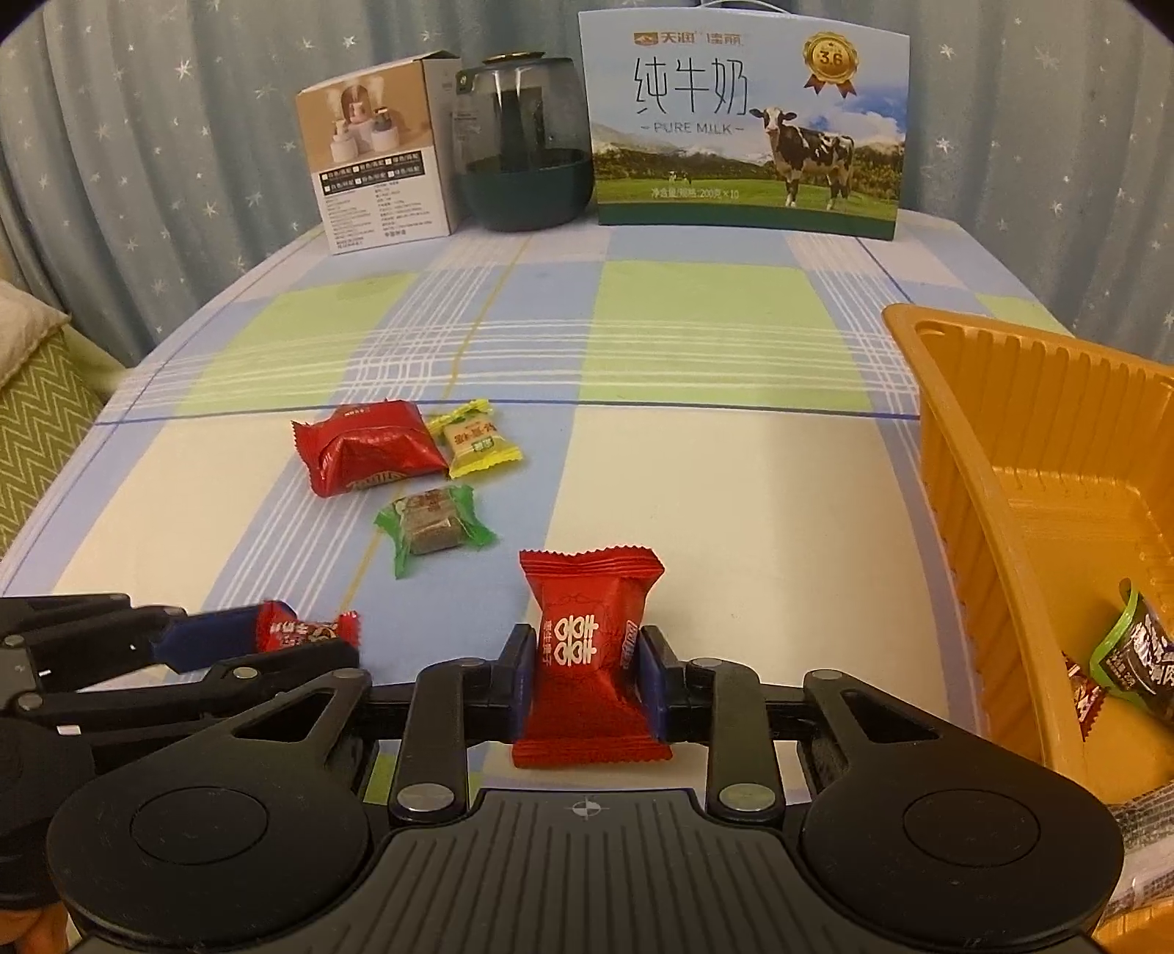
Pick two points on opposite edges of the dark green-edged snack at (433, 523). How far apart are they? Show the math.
Actual span ≈ 2.4 cm
Endpoints: (421, 493), (443, 549)
Span in the image = √((443 - 421)² + (549 - 493)²) = 60 px
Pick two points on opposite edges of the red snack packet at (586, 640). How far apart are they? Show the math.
Actual span ≈ 5.4 cm
Endpoints: (583, 553), (592, 762)
Span in the image = √((592 - 583)² + (762 - 553)²) = 209 px
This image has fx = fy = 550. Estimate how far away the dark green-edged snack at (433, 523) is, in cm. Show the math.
Distance = focal length × actual span / span in the image = 550 × 2.4 / 60 = 22.0 cm
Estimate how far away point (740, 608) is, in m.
0.180
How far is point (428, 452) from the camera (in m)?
0.231
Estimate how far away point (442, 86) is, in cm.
38.6
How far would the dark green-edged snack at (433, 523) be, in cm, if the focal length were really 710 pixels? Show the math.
Distance = focal length × actual span / span in the image = 710 × 2.4 / 60 = 28.4 cm
